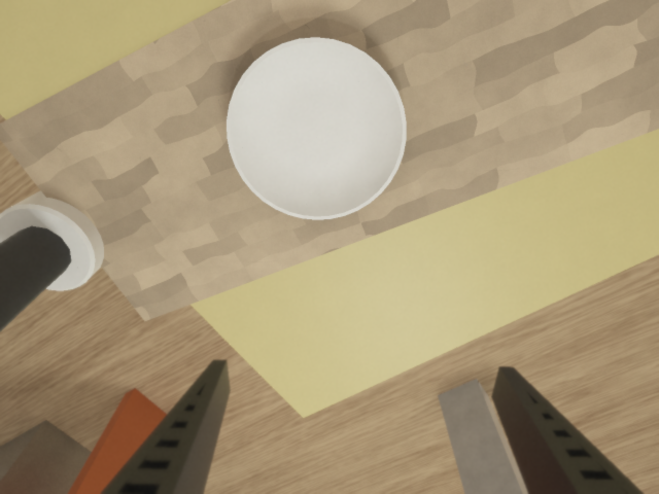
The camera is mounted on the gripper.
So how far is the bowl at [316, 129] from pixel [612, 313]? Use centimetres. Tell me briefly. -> Approximately 166.1 cm.
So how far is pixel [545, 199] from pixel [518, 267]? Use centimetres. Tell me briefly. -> Approximately 7.1 cm.
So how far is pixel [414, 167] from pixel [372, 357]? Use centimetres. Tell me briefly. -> Approximately 21.8 cm.
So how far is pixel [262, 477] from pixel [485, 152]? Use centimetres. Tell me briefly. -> Approximately 214.2 cm.
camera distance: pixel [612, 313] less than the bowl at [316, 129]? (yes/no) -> No
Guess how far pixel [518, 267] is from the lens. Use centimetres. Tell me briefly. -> Its depth is about 40.1 cm.
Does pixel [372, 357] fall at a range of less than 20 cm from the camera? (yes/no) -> No
